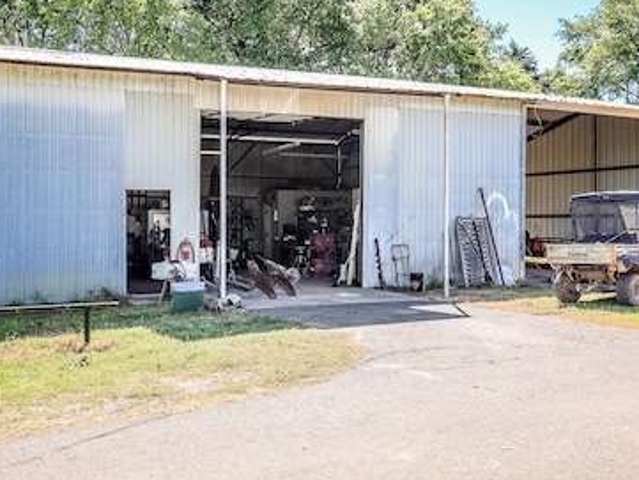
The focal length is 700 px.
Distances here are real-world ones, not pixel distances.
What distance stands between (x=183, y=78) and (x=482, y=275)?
8367 mm

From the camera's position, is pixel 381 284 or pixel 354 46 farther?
pixel 354 46

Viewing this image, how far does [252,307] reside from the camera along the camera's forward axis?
42.6 ft

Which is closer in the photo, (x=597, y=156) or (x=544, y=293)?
(x=544, y=293)

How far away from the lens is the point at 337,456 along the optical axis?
16.4ft

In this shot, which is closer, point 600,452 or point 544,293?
point 600,452

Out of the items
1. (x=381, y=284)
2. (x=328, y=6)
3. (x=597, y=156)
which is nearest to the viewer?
(x=381, y=284)

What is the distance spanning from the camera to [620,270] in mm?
12643

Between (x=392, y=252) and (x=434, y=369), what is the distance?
853cm

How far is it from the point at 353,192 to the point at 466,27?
68.8 feet

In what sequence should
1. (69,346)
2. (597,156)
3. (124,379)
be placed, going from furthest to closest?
(597,156) > (69,346) > (124,379)

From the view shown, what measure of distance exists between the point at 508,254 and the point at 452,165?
8.64 ft

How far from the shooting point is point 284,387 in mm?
7057

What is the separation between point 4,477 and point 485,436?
11.3 ft

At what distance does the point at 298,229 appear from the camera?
21.7m

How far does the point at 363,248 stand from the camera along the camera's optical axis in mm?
16287

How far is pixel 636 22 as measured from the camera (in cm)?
3492

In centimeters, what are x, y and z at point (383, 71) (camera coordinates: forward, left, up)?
(3586, -327, 870)

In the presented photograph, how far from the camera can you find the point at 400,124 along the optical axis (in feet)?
53.8

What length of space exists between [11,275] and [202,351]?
18.8 feet

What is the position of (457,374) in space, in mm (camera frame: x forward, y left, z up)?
(7656, -1481, -1443)

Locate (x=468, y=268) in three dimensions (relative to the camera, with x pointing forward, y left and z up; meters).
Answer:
(16.86, -3.53, -0.66)

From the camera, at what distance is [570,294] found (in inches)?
531
